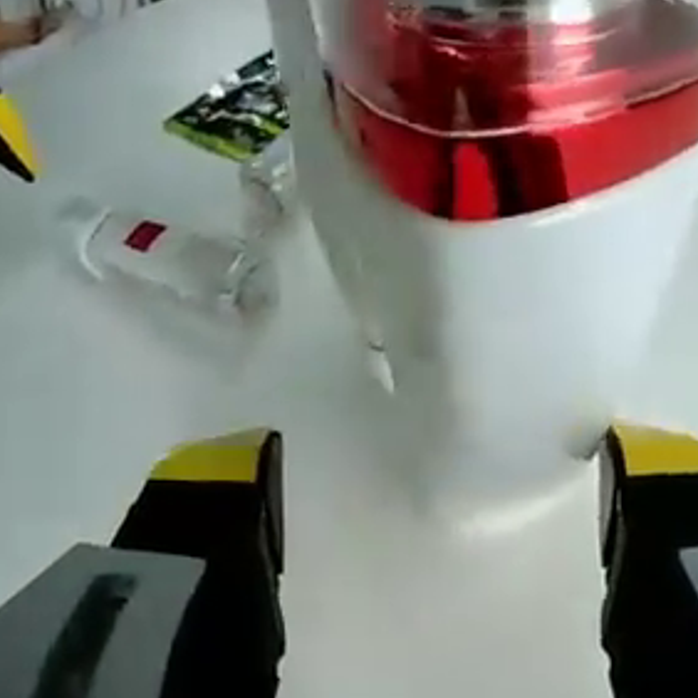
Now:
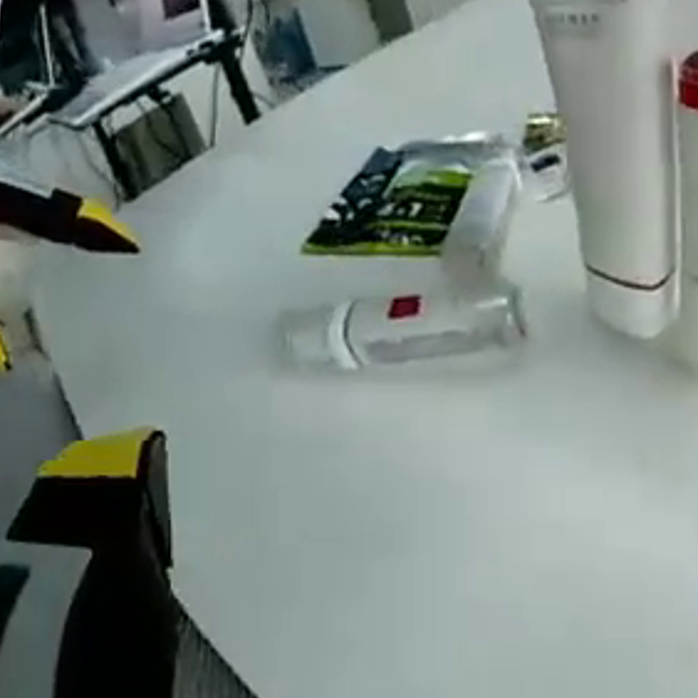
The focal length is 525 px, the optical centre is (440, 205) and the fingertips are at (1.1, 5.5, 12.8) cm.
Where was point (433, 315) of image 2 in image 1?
[158, 260]
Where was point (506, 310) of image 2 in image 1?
[234, 280]
